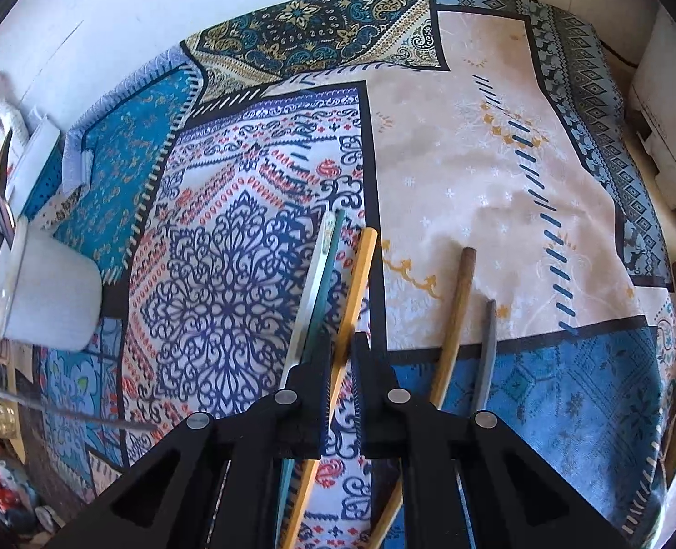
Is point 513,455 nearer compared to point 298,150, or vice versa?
point 513,455

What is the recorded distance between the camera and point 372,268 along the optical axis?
0.450 ft

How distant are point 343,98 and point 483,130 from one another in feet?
0.34

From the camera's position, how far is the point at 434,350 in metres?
0.12

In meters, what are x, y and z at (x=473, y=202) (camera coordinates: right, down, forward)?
(0.075, -0.039, 0.138)

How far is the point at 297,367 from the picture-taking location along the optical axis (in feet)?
0.31

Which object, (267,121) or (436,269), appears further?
(267,121)

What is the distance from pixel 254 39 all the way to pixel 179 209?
0.18 metres

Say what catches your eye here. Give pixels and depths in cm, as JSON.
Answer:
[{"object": "brown stick", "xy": [460, 301], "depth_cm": 12.2}, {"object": "green chopstick", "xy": [318, 311], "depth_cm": 13.2}, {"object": "orange chopstick", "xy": [358, 282], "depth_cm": 13.2}]

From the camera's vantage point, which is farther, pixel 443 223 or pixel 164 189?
pixel 164 189

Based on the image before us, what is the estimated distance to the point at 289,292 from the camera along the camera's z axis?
14.1 cm

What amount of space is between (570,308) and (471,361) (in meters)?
0.07

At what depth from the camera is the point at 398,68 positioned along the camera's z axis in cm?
17.6

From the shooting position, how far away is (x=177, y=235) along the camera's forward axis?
0.17 m

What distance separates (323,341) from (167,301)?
11.0 cm

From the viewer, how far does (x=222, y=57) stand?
20.8 centimetres

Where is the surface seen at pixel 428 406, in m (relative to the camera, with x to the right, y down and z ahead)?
(0.026, 0.039, 0.072)

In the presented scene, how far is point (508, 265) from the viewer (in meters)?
0.12
